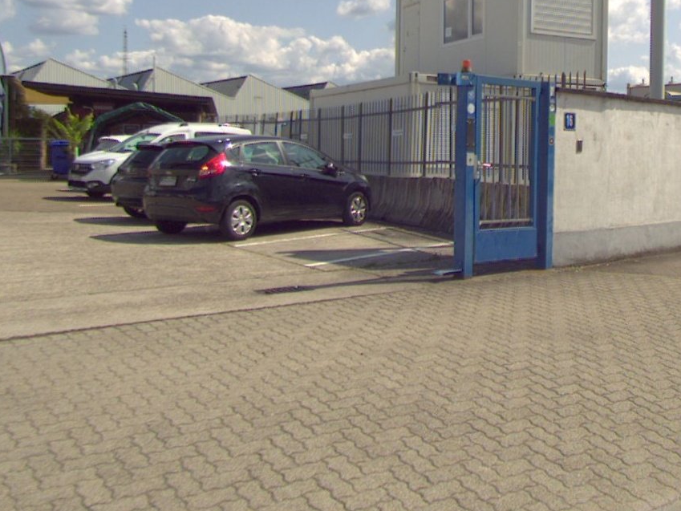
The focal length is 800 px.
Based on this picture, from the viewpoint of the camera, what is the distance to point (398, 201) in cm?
1457

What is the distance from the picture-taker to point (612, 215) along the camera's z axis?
9324 millimetres

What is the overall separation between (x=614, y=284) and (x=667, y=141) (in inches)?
125

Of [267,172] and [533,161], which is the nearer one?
[533,161]

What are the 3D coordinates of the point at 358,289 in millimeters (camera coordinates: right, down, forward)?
(185, 297, 7554)

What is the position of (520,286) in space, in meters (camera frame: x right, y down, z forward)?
(1.77, 0.30, 7.73)

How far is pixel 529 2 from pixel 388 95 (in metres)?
3.51

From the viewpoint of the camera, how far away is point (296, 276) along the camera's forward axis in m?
8.55

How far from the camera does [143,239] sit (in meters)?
11.9

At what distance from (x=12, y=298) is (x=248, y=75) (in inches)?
2864

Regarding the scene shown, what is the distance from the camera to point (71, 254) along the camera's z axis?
1015 centimetres

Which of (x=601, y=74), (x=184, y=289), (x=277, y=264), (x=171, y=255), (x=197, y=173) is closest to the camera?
(x=184, y=289)

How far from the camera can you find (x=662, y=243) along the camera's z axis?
1012cm

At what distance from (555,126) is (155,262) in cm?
478

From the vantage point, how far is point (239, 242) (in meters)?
11.4

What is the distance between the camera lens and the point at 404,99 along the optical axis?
50.9 feet

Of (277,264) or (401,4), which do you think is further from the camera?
(401,4)

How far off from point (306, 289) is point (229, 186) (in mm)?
3884

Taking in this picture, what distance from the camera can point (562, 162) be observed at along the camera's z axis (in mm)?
8760

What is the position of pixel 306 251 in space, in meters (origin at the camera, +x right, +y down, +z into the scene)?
(-0.39, -0.05, 10.38)

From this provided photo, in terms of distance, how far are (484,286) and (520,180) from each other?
1.41m

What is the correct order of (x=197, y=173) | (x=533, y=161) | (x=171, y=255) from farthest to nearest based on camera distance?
1. (x=197, y=173)
2. (x=171, y=255)
3. (x=533, y=161)

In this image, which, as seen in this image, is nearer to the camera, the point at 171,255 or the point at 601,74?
the point at 171,255
